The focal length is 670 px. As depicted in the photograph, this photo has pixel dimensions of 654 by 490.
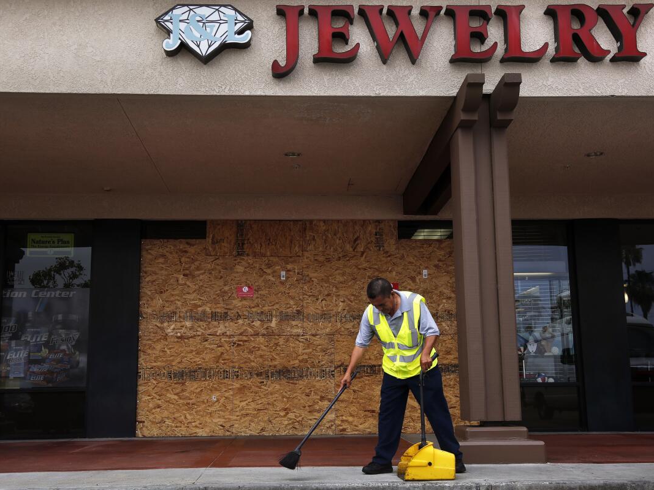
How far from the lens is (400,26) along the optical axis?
6966 mm

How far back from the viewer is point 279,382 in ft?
32.7

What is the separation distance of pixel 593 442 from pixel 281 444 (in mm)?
4070

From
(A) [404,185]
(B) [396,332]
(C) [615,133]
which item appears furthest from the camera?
(A) [404,185]

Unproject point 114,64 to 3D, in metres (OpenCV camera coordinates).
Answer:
(-2.17, -1.84, 6.88)

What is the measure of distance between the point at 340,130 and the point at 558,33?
2.55 m

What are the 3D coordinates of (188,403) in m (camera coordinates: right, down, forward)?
(-2.03, 2.34, 9.88)

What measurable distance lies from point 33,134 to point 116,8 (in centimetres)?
185

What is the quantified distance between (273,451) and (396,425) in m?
2.46

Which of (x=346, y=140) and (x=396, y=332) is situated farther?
(x=346, y=140)

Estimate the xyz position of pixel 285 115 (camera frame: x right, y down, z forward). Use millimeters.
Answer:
(-455, -1417, 7332)

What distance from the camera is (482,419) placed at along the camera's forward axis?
21.9ft

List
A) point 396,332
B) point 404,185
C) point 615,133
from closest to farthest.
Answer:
1. point 396,332
2. point 615,133
3. point 404,185

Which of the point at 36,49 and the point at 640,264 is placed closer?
the point at 36,49

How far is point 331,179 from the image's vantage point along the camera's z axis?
9570 millimetres

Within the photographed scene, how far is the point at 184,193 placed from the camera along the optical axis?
10198 mm

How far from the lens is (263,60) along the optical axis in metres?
6.95

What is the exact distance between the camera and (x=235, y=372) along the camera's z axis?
9.97 m

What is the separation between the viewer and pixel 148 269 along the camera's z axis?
10.2 metres

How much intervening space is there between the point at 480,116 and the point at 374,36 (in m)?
1.39

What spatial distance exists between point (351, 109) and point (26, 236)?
5889 millimetres

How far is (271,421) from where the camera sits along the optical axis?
9.86 metres

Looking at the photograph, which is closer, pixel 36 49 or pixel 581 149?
pixel 36 49
